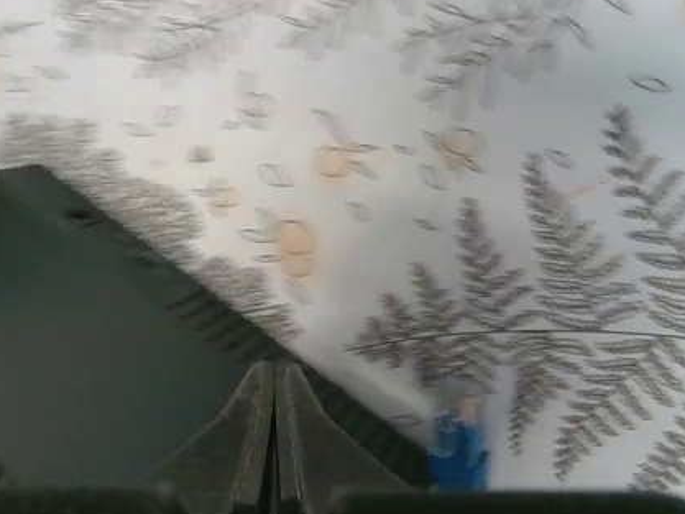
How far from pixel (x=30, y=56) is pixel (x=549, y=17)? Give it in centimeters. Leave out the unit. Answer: 15.3
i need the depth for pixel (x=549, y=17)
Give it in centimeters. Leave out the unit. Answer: 14.7
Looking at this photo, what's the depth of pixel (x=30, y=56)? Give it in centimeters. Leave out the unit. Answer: 19.9
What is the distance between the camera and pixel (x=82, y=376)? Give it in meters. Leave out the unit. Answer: 0.187
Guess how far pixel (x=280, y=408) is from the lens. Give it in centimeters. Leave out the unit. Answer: 11.3
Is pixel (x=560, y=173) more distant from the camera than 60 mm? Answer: Yes
